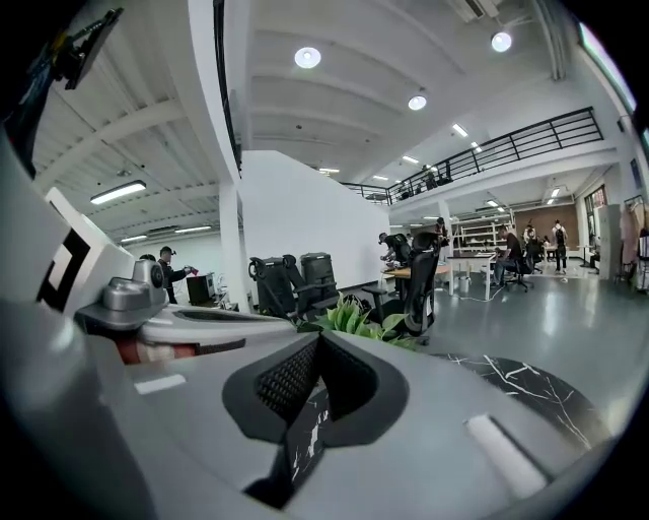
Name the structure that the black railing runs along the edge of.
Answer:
The upper level or balcony
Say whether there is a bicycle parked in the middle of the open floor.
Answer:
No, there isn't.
Which has more distance from the camera: the spot at pixel (231, 191) or the point at (355, 319)?
Answer:
The spot at pixel (231, 191) is the farther one.
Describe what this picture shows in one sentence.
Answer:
A fisheye view of a large, bright open workspace with white walls and a grey floor, where several people are around desks in the background, and a grey surface with a black gripper-like part, black chairs and a green leafy plant are nearer the camera.
